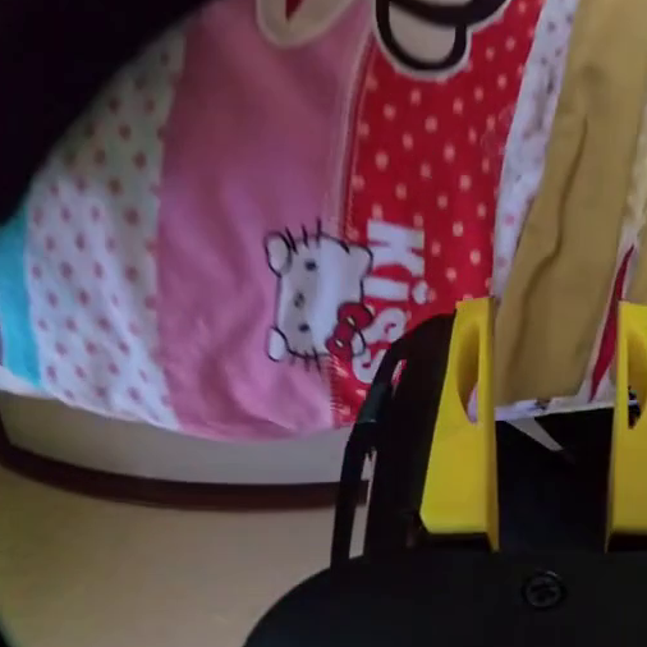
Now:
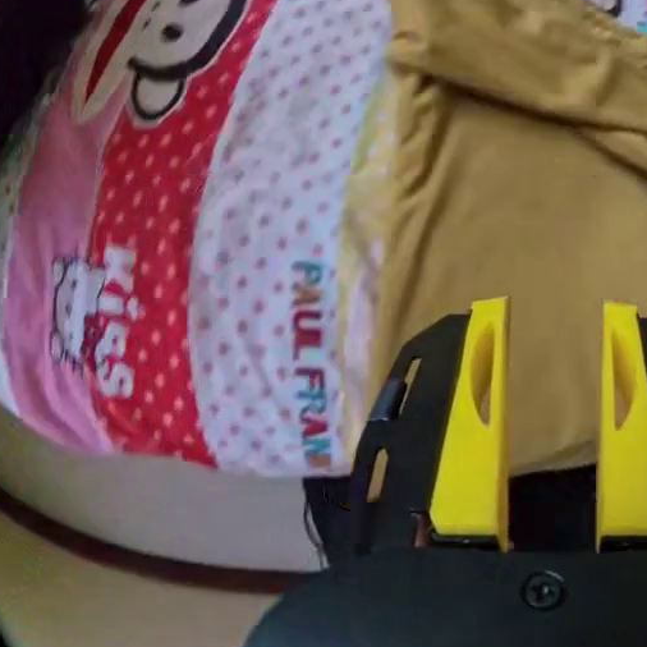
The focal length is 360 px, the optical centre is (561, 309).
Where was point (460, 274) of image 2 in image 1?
out of view
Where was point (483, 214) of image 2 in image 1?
out of view
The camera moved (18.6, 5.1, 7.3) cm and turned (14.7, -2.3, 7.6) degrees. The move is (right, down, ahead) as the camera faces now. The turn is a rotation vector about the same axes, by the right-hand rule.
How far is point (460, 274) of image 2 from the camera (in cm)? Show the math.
Match in image 1: out of view, so can't triangulate
Estimated depth ≈ 25.8 cm
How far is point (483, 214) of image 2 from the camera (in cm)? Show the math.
Match in image 1: out of view, so can't triangulate
Estimated depth ≈ 27.4 cm
